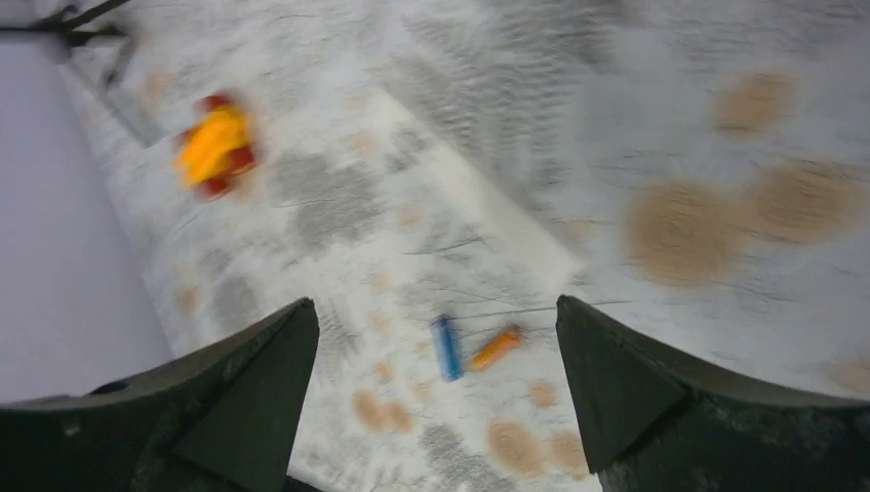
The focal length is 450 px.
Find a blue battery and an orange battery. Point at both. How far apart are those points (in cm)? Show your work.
Blue battery: at (445, 337), depth ≈ 28.5 cm
Orange battery: at (506, 342), depth ≈ 25.2 cm
Offset across the image ≈ 3.4 cm
Depth offset = 28.5 − 25.2 = 3.3 cm
Distance = √(offset across the image² + depth offset²) = √(3.4² + 3.3²) = 4.7 cm
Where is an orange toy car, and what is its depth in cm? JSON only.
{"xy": [215, 154], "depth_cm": 36.2}
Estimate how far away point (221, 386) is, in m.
0.084
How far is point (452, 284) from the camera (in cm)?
27.3
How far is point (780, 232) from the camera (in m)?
0.161
